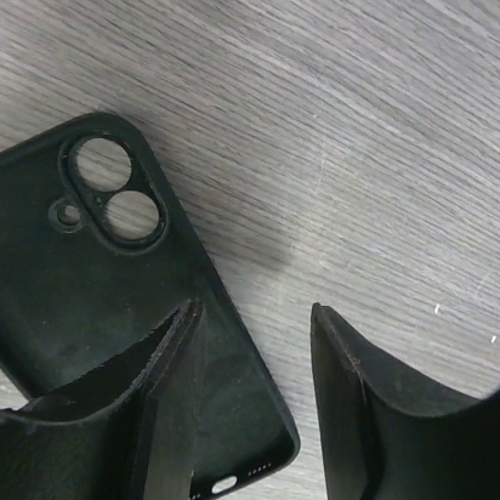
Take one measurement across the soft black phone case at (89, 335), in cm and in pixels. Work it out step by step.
True size ≈ 7.9 cm
Edge pixels: (11, 378), (214, 268)
Size in the image = √((214 − 11)² + (378 − 268)²) = 231 px
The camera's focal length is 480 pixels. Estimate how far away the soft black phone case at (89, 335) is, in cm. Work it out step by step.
Depth = focal length × true size ÷ size in the image = 480 × 7.9 ÷ 231 = 16.4 cm
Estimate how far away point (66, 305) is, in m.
0.156
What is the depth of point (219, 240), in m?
0.159
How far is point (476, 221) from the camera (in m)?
0.175
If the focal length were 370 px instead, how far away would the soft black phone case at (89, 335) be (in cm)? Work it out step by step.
Depth = focal length × true size ÷ size in the image = 370 × 7.9 ÷ 231 = 12.7 cm
